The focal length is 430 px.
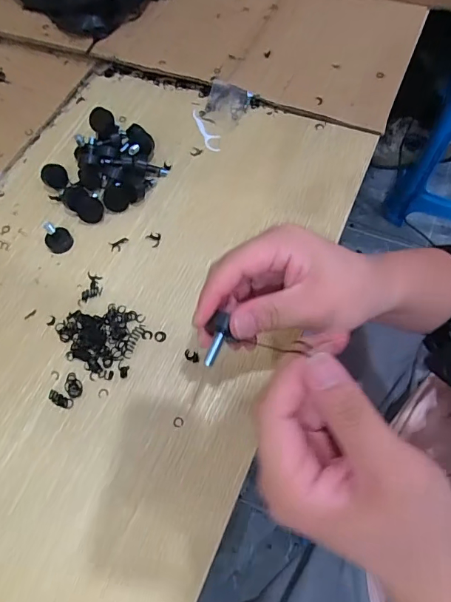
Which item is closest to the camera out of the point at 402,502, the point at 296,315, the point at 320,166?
the point at 402,502

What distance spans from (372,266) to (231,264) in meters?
0.10

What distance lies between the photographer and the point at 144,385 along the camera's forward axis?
1.164ft

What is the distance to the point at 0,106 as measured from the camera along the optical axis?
1.694 feet

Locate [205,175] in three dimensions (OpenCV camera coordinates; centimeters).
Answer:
(-2.1, -13.2, 45.2)

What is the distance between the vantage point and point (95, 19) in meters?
0.51

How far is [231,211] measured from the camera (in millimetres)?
430

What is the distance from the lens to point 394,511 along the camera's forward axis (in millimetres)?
183

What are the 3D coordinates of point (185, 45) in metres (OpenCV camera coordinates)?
(-0.048, -0.304, 0.511)

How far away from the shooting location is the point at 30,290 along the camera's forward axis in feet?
1.33

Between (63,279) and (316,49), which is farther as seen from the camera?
(316,49)

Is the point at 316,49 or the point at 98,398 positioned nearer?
the point at 98,398

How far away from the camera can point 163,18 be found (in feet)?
1.73

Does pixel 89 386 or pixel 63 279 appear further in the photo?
pixel 63 279

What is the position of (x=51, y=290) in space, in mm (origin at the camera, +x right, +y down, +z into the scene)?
(-163, -10, 402)

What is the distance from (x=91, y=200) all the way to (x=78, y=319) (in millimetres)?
123

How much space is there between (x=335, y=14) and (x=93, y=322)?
506 millimetres

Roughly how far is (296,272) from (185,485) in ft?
0.59

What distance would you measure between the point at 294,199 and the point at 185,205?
0.11m

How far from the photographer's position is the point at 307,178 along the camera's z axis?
1.461 feet

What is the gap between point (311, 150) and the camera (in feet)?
1.52

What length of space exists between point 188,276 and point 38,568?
25.3 centimetres

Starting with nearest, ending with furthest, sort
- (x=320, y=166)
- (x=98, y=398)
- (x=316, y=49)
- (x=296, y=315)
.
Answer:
(x=296, y=315), (x=98, y=398), (x=320, y=166), (x=316, y=49)
